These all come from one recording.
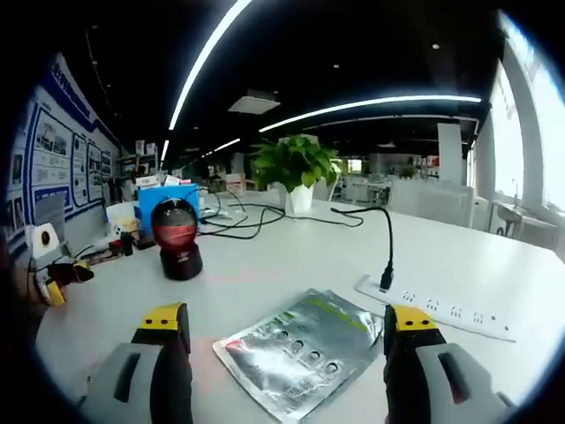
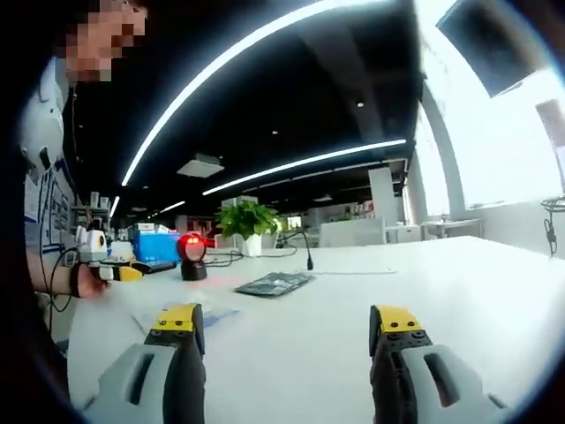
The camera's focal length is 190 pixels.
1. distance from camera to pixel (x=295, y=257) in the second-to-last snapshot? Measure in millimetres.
377 millimetres
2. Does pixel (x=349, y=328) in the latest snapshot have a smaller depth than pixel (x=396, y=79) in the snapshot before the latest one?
yes
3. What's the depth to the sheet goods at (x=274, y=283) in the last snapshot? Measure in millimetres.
401 millimetres
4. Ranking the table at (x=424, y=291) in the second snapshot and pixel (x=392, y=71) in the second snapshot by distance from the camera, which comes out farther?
pixel (x=392, y=71) in the second snapshot
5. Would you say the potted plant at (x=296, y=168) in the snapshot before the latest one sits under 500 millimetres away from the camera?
no
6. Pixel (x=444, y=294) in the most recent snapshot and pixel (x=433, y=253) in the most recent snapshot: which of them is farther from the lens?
pixel (x=433, y=253) in the most recent snapshot
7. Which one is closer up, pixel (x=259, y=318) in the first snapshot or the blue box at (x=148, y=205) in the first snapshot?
pixel (x=259, y=318) in the first snapshot
